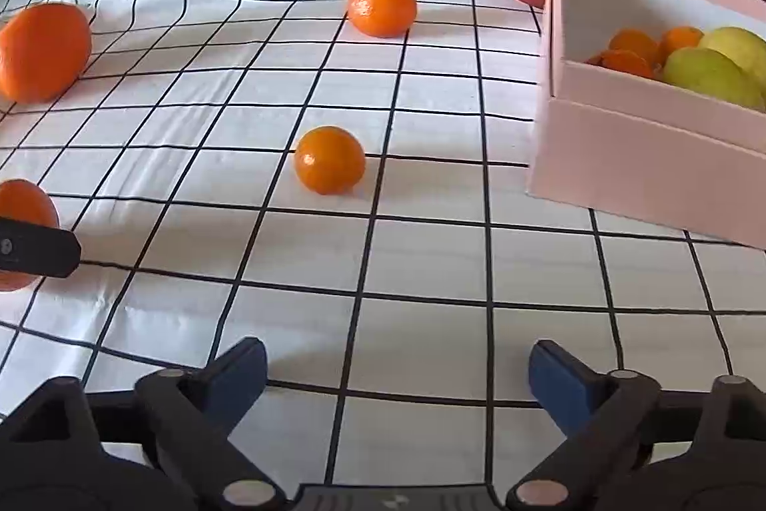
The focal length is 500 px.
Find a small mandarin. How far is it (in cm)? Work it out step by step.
Pixel: (329, 158)
Edge pixels: (294, 160), (364, 160)
Size in the image = 364 - 294 = 70 px
Actual size ≈ 3.0 cm
Depth = focal length × actual size / size in the image = 500 × 3.0 / 70 = 21.4 cm
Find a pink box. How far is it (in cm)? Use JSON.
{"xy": [629, 146], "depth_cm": 18.0}
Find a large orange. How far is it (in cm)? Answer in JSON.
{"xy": [40, 52], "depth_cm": 24.9}
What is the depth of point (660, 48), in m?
0.282
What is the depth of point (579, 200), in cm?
20.8
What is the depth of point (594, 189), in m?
0.201
